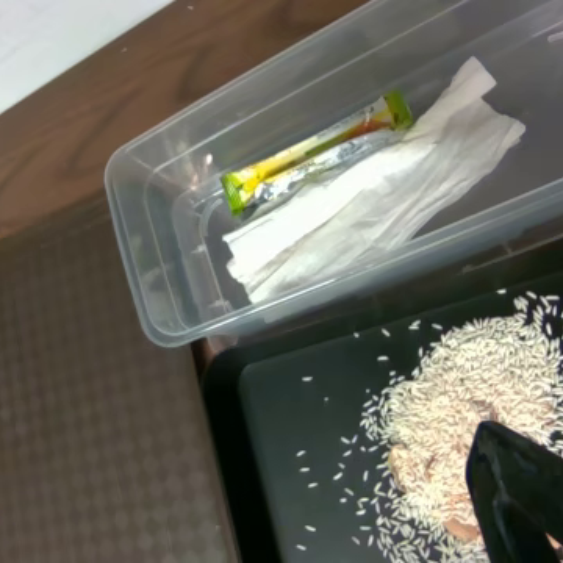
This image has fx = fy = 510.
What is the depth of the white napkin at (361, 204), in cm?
32.4
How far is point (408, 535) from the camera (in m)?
0.30
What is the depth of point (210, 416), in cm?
36.5
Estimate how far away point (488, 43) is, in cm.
33.0
